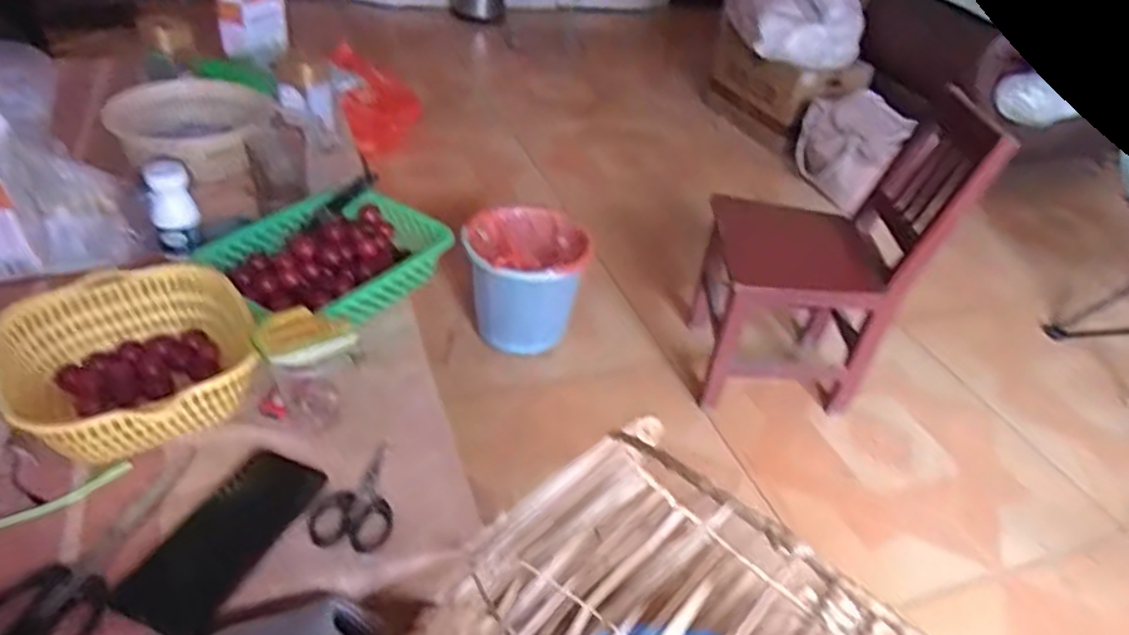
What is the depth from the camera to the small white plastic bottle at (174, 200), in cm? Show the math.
Edge pixels: (158, 157), (186, 254)
Physical size across the view ~ 11.9 cm
Apparent size = sqrt((186 - 158)**2 + (254 - 157)**2) = 101 px
Focal length ~ 730 px
Depth = focal length * physical size / apparent size = 730 * 11.9 / 101 = 86.0 cm
